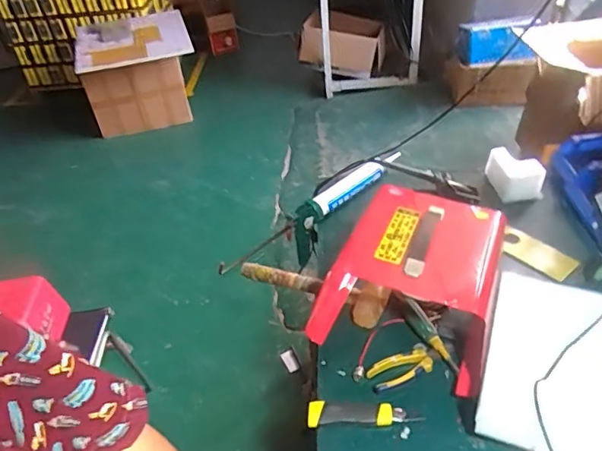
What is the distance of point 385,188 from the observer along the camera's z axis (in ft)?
3.119

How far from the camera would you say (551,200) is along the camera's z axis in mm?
1121

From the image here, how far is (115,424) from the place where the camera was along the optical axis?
30.2 centimetres

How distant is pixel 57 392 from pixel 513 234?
3.138ft

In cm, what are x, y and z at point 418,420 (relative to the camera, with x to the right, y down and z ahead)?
(17.7, 29.3, 75.4)

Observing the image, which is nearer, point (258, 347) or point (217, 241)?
point (258, 347)

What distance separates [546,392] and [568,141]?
0.677 m

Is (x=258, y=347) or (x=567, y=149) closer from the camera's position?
(x=567, y=149)

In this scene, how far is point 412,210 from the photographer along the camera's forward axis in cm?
86.2

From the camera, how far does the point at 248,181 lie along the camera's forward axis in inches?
98.81

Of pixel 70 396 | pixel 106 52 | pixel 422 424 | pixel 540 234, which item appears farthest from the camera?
pixel 106 52

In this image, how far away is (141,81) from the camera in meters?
2.571

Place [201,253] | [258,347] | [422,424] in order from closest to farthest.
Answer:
[422,424]
[258,347]
[201,253]

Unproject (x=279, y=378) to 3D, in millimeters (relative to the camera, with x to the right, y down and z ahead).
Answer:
(-71, 502, 1640)

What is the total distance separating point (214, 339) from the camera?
5.915 ft

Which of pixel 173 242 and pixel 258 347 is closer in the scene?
pixel 258 347

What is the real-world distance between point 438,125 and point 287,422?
68.22 inches

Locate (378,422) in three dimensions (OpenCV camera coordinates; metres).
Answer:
(0.117, 0.295, 0.750)

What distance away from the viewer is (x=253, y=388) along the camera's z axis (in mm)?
1639

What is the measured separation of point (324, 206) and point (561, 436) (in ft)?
2.036

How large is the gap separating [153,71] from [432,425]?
2258mm

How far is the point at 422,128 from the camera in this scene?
261.6 centimetres

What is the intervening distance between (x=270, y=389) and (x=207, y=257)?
26.27 inches
